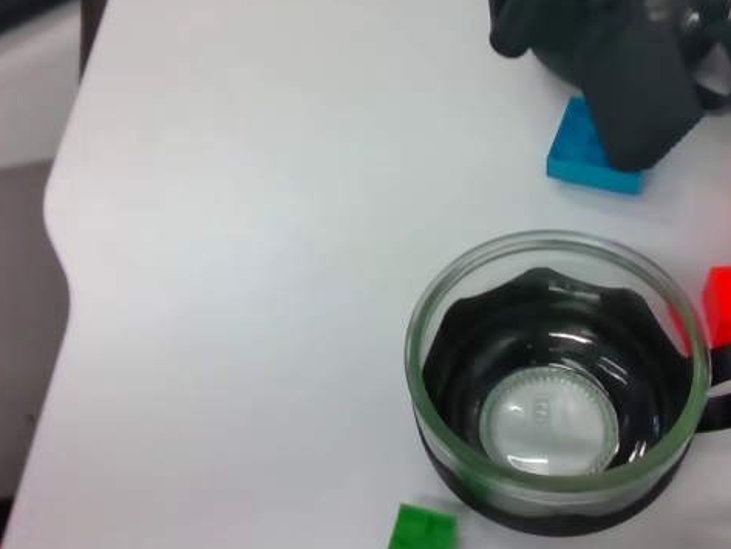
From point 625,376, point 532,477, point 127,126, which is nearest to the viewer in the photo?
point 532,477

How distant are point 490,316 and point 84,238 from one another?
0.157 metres

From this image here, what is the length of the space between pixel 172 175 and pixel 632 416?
188 mm

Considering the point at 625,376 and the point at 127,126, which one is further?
the point at 127,126

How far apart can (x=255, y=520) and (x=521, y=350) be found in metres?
0.092

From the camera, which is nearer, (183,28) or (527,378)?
(527,378)

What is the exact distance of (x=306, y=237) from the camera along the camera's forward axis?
0.326m

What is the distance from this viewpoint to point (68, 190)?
355mm

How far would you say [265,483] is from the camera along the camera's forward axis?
27.7 centimetres

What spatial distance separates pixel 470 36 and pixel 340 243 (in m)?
0.108

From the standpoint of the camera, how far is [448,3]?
382mm

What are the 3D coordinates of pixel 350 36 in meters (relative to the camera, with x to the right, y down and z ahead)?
(-0.006, -0.097, 0.380)

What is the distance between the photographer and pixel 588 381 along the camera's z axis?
278mm

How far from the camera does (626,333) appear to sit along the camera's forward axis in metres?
0.264

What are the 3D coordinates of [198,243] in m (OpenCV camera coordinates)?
(-0.059, -0.011, 0.332)

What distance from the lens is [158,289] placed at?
323mm

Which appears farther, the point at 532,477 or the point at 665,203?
the point at 665,203

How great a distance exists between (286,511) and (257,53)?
0.639 ft

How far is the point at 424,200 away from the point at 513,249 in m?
0.076

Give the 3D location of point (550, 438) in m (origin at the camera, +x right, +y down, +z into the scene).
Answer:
(0.054, 0.048, 0.272)

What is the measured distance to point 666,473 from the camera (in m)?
0.237

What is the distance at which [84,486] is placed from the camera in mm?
285

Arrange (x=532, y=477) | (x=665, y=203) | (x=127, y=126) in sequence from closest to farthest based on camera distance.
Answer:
(x=532, y=477) → (x=665, y=203) → (x=127, y=126)
